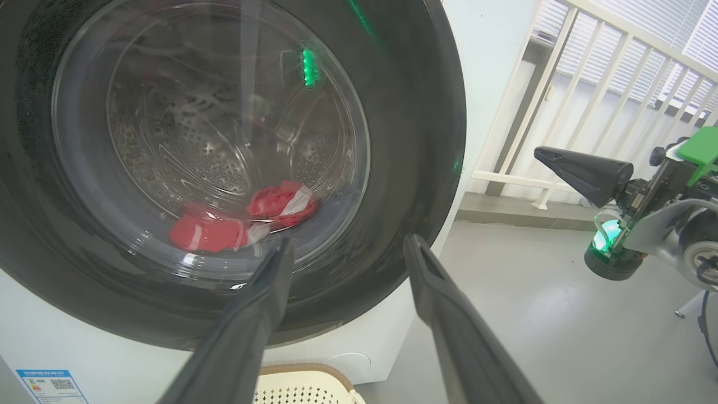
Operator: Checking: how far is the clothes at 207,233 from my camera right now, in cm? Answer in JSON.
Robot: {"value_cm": 34.6}
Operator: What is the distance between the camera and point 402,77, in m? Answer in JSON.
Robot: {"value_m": 0.237}
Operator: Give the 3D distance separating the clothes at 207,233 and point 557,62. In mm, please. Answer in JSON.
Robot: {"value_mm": 1454}
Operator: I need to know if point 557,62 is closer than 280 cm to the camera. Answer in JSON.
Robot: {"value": true}
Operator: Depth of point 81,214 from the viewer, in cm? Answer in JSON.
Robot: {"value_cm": 25.3}
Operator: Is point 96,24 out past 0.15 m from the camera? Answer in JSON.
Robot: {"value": true}
